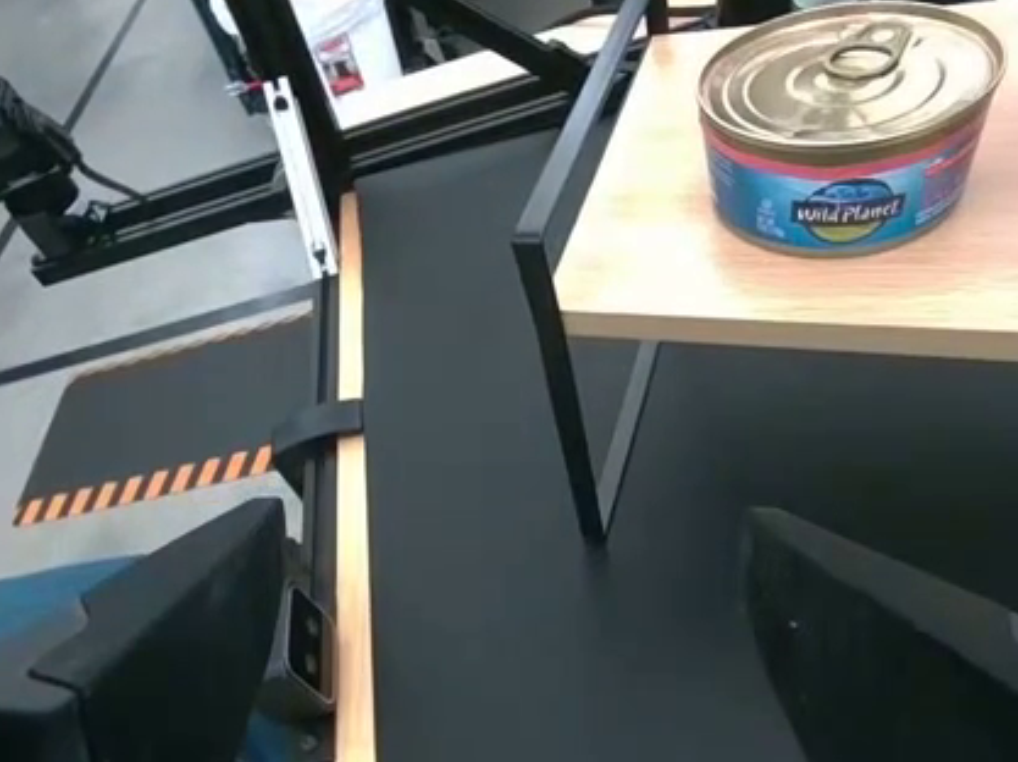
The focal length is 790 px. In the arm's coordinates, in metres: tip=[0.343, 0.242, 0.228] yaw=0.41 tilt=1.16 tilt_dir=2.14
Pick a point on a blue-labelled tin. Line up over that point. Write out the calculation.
Blue-labelled tin: at (850, 113)
Where the gripper would land: below the picture
Offset right in the picture ≈ 0.096 m
Offset up in the picture ≈ 0.158 m
Picture right, in the arm's axes = (cos(yaw), sin(yaw)) = (cos(0.41), sin(0.41)) = (0.917, 0.399)
Picture up, in the arm's axes = (-sin(yaw), cos(yaw)) = (-0.399, 0.917)
Move = offset right · picture right + offset up · picture up = 0.096 · (0.917, 0.399) + 0.158 · (-0.399, 0.917) = (0.025, 0.183) m
New position = tip + move = (0.343, 0.242) + (0.025, 0.183) = (0.368, 0.425) m
Length of the move = √(0.025² + 0.183²) = 0.185 m
Lined up before the move (within 0.02 m)? 0.185 ≥ 0.02, so no
